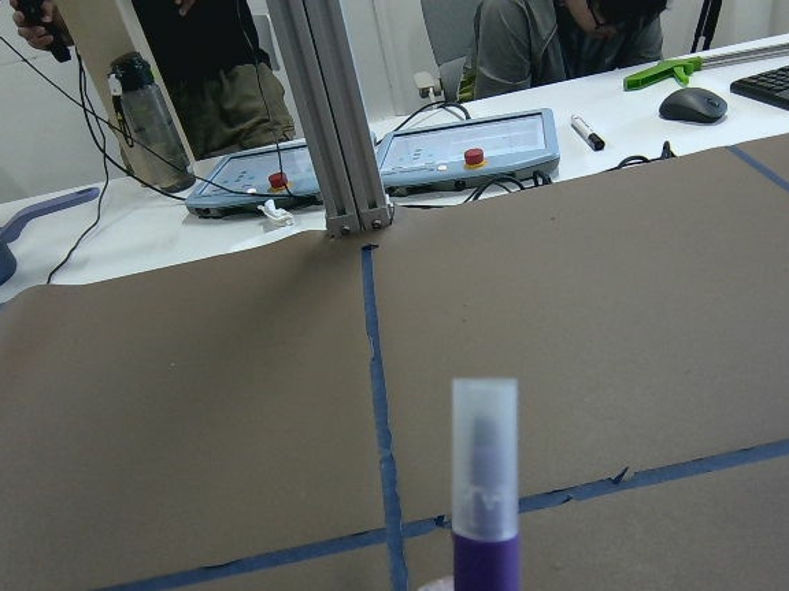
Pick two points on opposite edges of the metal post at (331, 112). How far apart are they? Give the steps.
Actual size ~ 6.1 cm
Opposite edges: (300, 121), (363, 104)
Size in pixels = sqrt((363 - 300)**2 + (121 - 104)**2) = 65 px
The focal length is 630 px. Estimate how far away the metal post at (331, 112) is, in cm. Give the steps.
Depth = focal length * actual size / size in pixels = 630 * 6.1 / 65 = 59.1 cm
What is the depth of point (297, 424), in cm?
44.2
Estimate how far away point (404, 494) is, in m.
0.375
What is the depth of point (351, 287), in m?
0.580
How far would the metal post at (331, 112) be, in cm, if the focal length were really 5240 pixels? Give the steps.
Depth = focal length * actual size / size in pixels = 5240 * 6.1 / 65 = 491.8 cm
